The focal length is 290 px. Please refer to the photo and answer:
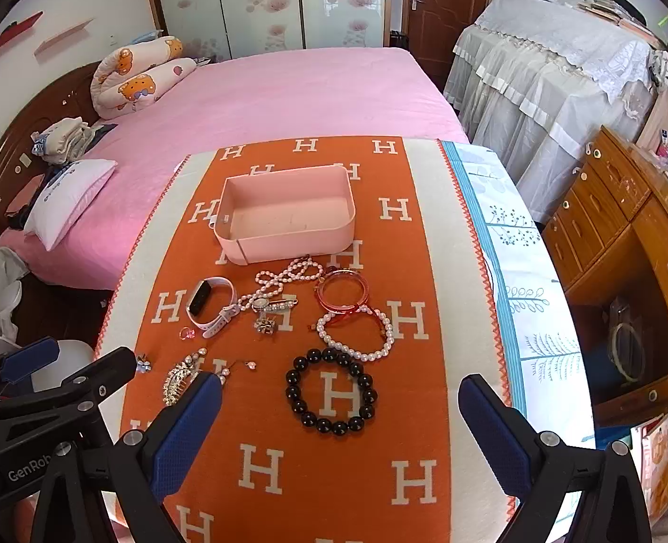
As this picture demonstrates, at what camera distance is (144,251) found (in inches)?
15.14

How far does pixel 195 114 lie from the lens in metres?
0.98

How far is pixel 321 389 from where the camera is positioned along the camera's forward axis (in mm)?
267

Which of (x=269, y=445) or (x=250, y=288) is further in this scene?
(x=250, y=288)

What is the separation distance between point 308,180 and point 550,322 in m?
0.38

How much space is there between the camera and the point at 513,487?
0.05 meters

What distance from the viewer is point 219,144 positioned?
2.595 feet

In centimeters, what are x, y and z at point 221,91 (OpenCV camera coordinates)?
(-54.1, -88.5, 113.0)

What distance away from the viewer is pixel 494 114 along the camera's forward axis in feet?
4.09

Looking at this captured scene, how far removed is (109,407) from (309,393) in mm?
260

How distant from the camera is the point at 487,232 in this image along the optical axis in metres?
0.38

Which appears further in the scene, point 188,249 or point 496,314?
point 188,249

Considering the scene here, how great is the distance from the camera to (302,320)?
31.0 centimetres

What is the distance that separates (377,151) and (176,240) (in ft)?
1.21

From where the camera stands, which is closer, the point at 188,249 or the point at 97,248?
the point at 188,249

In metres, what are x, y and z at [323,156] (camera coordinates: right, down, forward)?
(-0.020, -0.204, 0.486)

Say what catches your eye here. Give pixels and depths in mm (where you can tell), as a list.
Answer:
- black bead bracelet (333, 391)
- red bangle (342, 292)
- white pearl bracelet (356, 334)
- white smart band (213, 303)
- orange blanket (280, 516): 193 mm
- pink pearl necklace (287, 275)

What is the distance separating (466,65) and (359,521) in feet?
7.80
